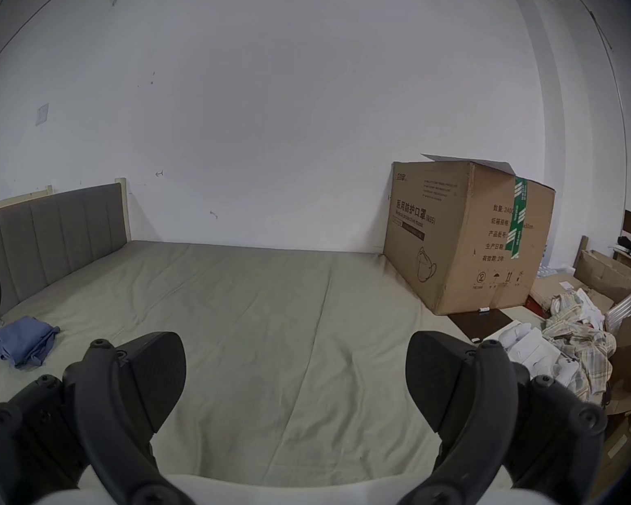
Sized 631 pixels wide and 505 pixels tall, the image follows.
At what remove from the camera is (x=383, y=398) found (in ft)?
1.332

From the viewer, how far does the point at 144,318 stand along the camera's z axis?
522 mm

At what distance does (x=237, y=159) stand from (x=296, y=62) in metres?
0.592

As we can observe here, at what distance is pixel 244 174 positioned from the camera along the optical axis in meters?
1.070

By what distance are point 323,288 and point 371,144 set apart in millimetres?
754

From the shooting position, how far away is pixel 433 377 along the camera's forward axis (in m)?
0.076

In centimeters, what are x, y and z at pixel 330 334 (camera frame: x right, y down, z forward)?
(4.1, 21.9, 59.6)

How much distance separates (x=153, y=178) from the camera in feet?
3.353

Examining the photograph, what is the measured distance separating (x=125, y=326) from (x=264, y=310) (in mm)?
415

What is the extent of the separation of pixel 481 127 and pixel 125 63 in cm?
223.8

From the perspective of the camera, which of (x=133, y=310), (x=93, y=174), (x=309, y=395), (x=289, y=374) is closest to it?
(x=309, y=395)

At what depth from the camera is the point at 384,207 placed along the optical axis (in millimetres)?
1188

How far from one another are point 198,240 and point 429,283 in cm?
113.9

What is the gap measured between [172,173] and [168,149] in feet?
0.431

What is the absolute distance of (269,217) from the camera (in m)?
1.155

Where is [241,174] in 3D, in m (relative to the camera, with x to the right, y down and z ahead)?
(-0.366, -0.389, 1.067)

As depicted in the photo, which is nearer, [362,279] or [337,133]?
[362,279]

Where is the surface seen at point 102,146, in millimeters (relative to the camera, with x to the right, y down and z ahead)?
(-1310, -629, 900)

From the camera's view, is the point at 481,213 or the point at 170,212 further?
the point at 170,212

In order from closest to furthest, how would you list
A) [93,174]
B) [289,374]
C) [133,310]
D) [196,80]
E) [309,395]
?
[309,395]
[289,374]
[133,310]
[196,80]
[93,174]

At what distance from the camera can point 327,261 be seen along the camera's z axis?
1073 millimetres

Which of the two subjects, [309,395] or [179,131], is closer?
[309,395]

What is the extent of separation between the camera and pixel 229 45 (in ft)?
2.657
